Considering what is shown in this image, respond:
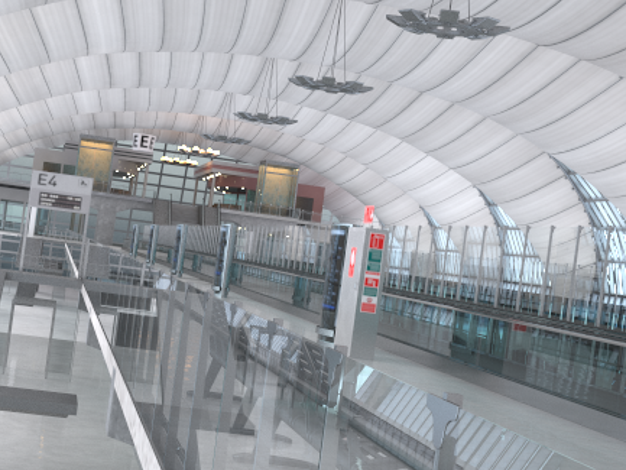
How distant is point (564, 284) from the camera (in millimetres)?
18067

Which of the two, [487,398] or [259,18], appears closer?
[487,398]

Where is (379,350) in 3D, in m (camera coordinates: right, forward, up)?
(1.02, 20.21, -1.80)

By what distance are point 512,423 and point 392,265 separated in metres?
14.8

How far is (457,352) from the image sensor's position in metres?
17.4

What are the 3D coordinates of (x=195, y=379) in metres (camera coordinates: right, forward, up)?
(-0.57, 6.24, -0.71)

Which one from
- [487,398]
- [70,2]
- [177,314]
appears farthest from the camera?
[70,2]

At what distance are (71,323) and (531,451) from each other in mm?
50765

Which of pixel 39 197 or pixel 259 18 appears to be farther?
pixel 259 18

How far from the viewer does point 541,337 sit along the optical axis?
47.9 ft

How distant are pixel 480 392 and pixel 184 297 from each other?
8463mm

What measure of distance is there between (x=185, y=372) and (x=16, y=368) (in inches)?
1923

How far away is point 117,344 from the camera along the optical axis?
13.0 meters

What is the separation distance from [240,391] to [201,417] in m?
1.06

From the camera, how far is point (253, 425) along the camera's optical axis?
446cm

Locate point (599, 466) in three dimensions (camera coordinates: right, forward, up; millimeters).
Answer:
(2176, 10062, -1767)

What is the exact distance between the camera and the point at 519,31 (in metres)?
52.8

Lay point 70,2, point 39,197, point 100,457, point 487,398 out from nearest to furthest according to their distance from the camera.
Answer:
point 487,398
point 39,197
point 100,457
point 70,2

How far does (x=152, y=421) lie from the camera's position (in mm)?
8169

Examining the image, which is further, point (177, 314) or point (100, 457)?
point (100, 457)

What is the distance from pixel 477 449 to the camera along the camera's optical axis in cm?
224

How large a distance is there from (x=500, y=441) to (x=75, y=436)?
123ft

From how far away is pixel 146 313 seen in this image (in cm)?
980
